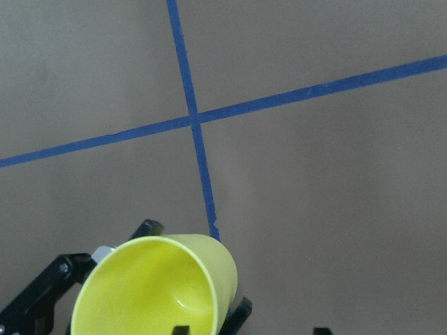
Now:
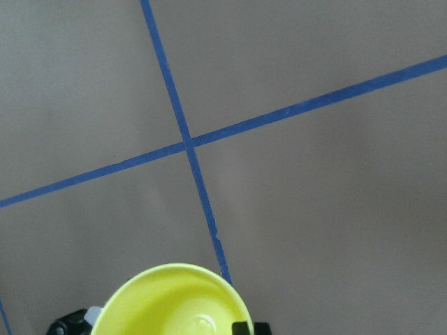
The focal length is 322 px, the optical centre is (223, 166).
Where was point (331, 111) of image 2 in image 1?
[357, 95]
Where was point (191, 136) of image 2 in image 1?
[199, 111]
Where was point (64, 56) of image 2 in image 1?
[68, 12]
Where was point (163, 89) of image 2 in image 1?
[173, 57]
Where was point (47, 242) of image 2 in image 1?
[26, 214]
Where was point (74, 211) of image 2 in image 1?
[60, 183]
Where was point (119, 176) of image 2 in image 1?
[113, 149]
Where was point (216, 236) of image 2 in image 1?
[215, 223]
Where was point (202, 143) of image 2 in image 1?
[209, 119]
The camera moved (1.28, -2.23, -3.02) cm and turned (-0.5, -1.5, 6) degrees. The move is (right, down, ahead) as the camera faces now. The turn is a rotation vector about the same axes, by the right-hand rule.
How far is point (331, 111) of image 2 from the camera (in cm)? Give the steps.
In image 1: (357, 95)
Lens distortion: small
Without the rotation = (357, 95) rotated by (0.5, 1.5, -6) degrees = (359, 77)
Shift in y = 77 - 111 = -34 px
Pixels from centre = 77 - 166 = -89 px
Depth = (focal length * move down - pixels from centre * move ahead) / shift = (322 * (-2.23) - (-89) * (-3.02)) / (-34) = (-718.06 - 268.78) / (-34) = -986.84 / (-34) = 29.0 cm
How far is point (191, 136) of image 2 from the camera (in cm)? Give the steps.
In image 1: (199, 111)
Lens distortion: small
Without the rotation = (199, 111) rotated by (0.5, 1.5, -6) degrees = (202, 111)
Shift in y = 111 - 136 = -25 px
Pixels from centre = 111 - 166 = -55 px
Depth = (focal length * move down - pixels from centre * move ahead) / shift = (322 * (-2.23) - (-55) * (-3.02)) / (-25) = (-718.06 - 166.1) / (-25) = -884.16 / (-25) = 35.4 cm
